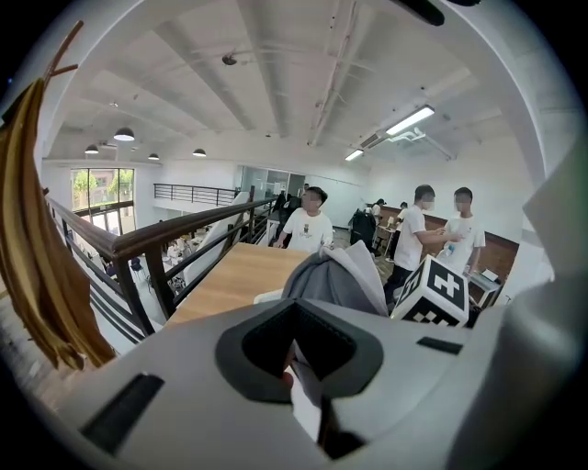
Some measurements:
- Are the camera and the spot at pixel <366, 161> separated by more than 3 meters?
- yes
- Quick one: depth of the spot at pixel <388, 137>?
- about 2.37 meters
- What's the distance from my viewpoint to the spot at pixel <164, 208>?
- about 5.29 meters
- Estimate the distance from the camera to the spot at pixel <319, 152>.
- about 5.01 meters
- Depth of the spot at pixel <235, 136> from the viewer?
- about 4.59 meters
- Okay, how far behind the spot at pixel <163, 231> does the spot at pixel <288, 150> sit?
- about 4.49 meters
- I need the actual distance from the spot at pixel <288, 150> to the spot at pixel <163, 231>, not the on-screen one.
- about 5.54 meters
